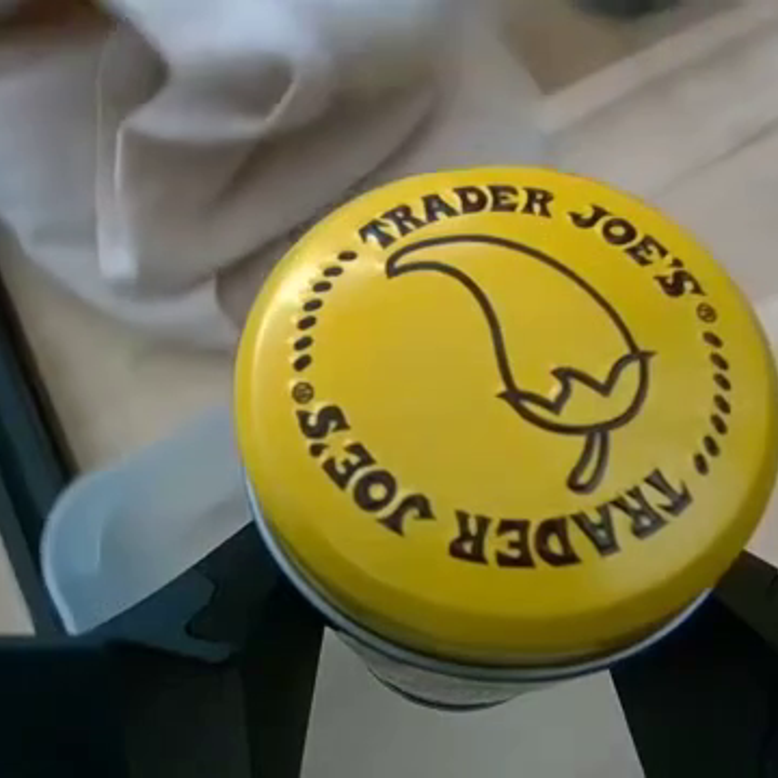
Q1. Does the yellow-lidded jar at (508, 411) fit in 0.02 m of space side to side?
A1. No

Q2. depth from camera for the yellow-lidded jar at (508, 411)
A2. Roughly 59 mm from the viewpoint.

